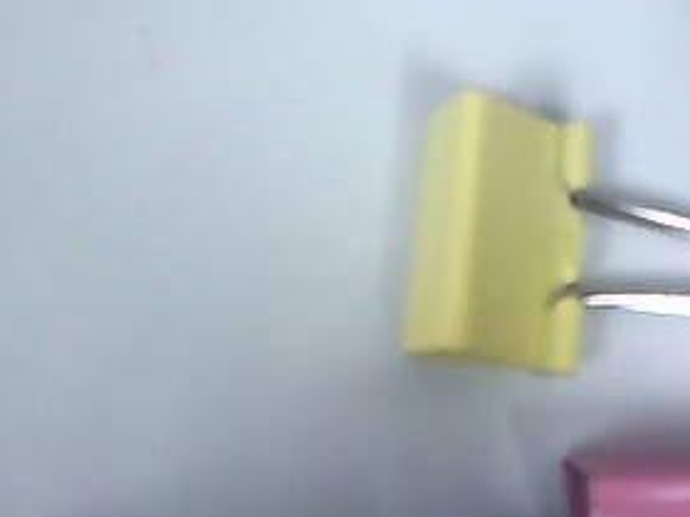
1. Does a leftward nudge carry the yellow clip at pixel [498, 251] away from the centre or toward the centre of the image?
Toward the centre.
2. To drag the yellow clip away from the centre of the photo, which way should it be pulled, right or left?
Right.
